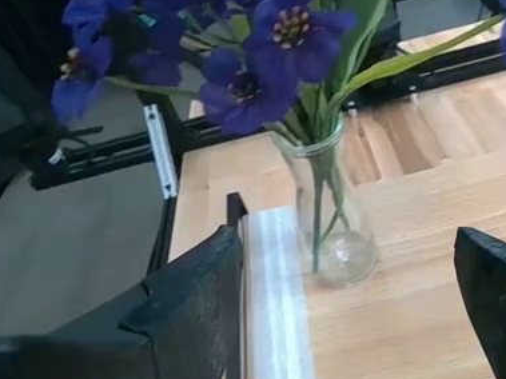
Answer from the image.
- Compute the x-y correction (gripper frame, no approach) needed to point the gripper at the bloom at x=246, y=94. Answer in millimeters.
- Shift 35 mm to the left and 26 mm up.
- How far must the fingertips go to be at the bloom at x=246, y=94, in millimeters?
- Around 73 mm to the bloom at x=246, y=94.
